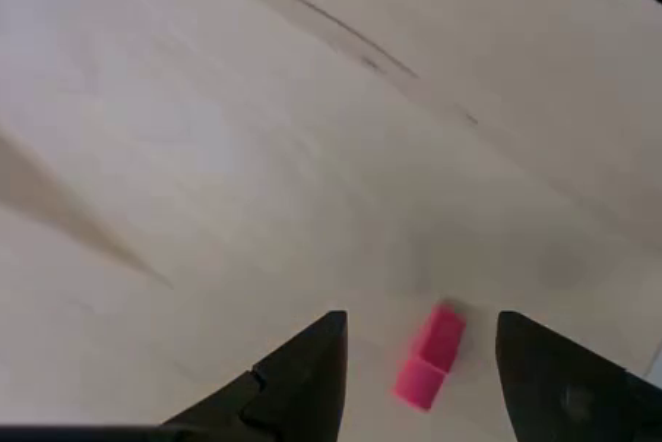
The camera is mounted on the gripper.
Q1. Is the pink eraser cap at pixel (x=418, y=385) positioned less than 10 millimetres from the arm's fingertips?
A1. no

